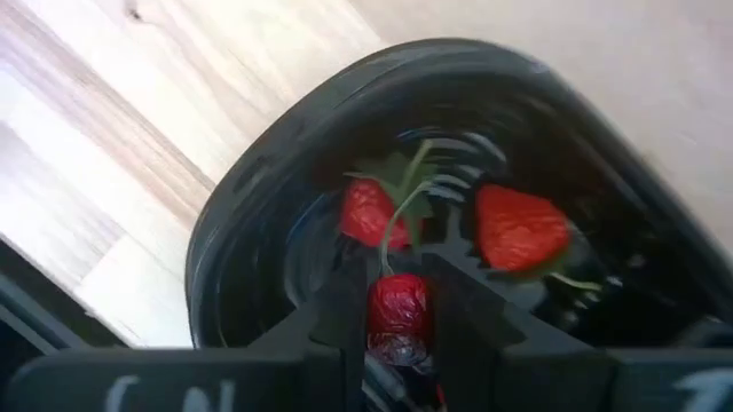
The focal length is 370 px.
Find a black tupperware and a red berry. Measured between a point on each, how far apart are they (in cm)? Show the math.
Black tupperware: at (456, 92), depth ≈ 12.9 cm
Red berry: at (522, 227), depth ≈ 13.9 cm
Difference across the image ≈ 5.5 cm
Depth difference = 13.9 - 12.9 = 1.0 cm
Straight-line distance = √(difference across the image² + depth difference²) = √(5.5² + 1.0²) = 5.6 cm
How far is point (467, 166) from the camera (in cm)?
14.1
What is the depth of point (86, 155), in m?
0.17
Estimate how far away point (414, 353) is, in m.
0.09
